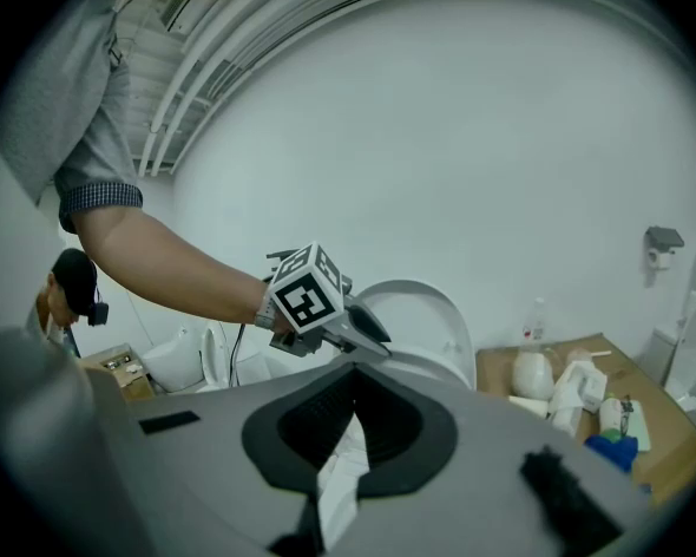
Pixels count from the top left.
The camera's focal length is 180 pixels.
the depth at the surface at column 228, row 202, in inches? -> 40.7 in
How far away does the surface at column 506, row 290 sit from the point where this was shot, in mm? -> 474 mm
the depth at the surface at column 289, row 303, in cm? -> 19.2 cm
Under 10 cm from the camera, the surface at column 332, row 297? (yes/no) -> no
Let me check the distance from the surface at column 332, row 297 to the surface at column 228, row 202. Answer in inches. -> 50.6 in
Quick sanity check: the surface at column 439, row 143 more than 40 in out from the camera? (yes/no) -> no
